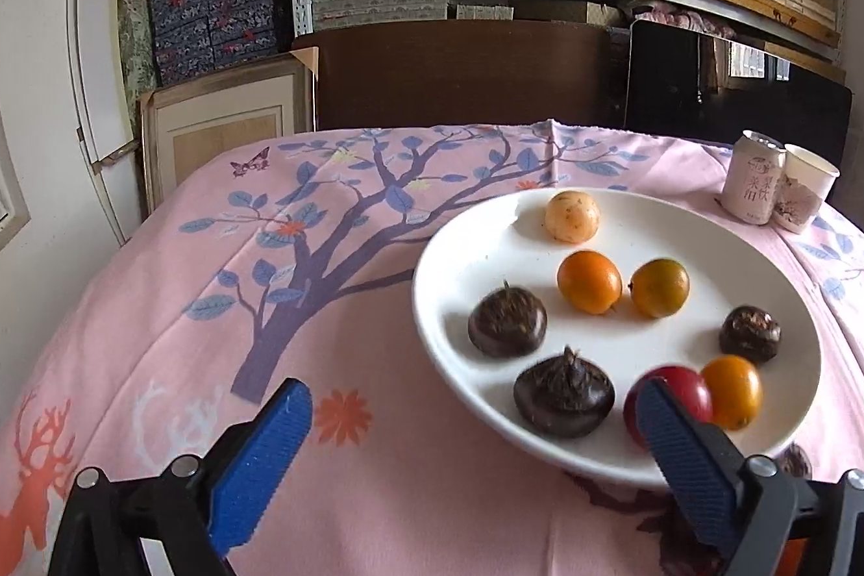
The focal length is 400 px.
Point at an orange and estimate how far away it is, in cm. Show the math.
Position in the image: (588, 280)
Endpoints: (566, 258), (613, 304)
Size in pixels = √((613 − 566)² + (304 − 258)²) = 66 px
Real size ≈ 3.9 cm
Depth = focal length × real size ÷ size in pixels = 400 × 3.9 ÷ 66 = 23.6 cm
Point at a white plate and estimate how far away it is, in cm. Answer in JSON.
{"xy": [498, 241], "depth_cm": 29.1}
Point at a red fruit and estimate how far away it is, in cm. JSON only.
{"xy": [685, 382], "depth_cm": 14.6}
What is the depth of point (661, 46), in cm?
86.1
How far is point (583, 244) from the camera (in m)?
0.301
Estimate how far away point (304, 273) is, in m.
0.277
